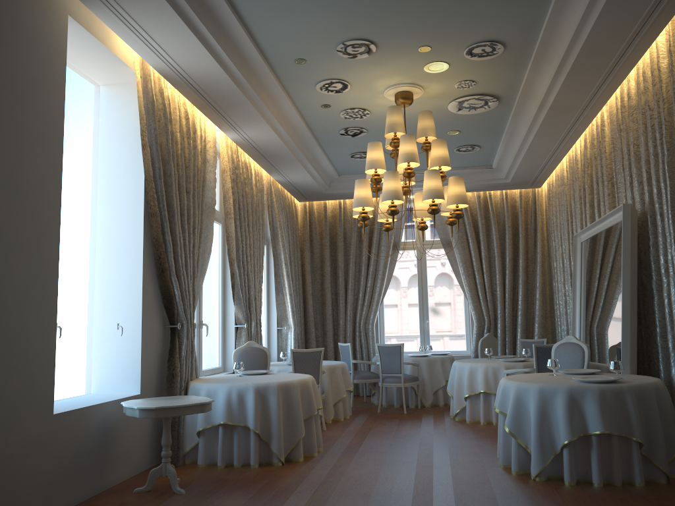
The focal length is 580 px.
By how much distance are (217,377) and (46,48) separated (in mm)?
3840

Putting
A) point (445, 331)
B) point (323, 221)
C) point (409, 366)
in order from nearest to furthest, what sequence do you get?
point (409, 366)
point (323, 221)
point (445, 331)

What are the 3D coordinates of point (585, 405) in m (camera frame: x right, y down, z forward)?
(2.15, 1.32, 5.06)

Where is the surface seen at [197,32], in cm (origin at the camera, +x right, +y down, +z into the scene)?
(-129, -202, 537)

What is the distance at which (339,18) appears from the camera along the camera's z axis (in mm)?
5592

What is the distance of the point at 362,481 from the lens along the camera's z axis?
5271 mm

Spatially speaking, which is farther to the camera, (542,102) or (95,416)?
(542,102)

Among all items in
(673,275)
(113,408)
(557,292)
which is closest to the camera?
(113,408)

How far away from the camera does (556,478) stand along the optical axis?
205 inches

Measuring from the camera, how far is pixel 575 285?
8334 millimetres

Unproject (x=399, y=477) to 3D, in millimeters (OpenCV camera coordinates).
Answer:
(573, 2065, 5378)

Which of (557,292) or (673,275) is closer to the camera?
(673,275)

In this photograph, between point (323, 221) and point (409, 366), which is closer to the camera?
point (409, 366)

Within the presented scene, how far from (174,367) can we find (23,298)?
229 cm

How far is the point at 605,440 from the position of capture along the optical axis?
198 inches

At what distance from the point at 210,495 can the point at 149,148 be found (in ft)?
11.6

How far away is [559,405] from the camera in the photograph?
202 inches

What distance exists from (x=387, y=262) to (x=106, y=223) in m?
6.76

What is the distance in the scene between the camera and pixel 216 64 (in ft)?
19.5

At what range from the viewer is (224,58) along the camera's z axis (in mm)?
5940

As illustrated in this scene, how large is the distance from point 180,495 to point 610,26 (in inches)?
222

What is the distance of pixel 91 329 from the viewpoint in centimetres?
603

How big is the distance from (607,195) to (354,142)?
383cm
